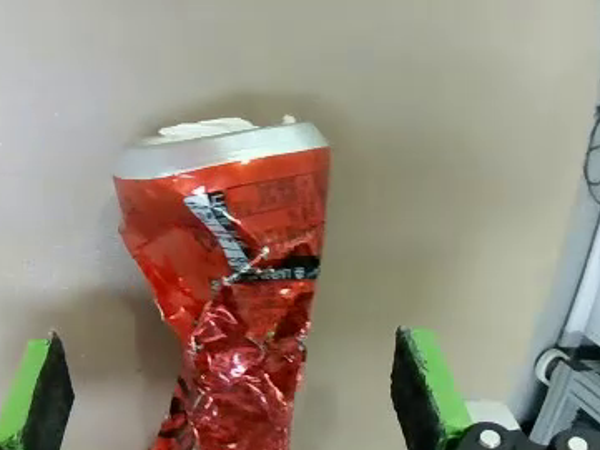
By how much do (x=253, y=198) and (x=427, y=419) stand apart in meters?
0.058

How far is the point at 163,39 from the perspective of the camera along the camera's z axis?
15.4cm

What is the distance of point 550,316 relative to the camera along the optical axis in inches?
52.97

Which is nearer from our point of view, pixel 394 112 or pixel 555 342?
pixel 394 112

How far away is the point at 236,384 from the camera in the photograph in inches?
5.31

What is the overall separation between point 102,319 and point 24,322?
0.024 metres

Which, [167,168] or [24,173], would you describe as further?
[24,173]

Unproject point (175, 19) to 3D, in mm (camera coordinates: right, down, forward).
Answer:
(-33, -56, 154)

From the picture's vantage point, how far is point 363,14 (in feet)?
0.547

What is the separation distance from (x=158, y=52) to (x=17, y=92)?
0.133 ft

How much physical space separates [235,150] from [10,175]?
0.074 metres

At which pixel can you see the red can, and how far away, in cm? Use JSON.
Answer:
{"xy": [226, 329], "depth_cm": 13.1}

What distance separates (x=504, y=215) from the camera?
19.6cm

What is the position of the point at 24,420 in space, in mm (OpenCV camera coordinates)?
(-52, 38, 102)

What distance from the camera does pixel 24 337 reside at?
0.544 feet

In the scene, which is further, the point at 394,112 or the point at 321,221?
the point at 394,112

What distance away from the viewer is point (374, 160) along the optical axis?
0.179 m

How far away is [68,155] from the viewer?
6.13 inches
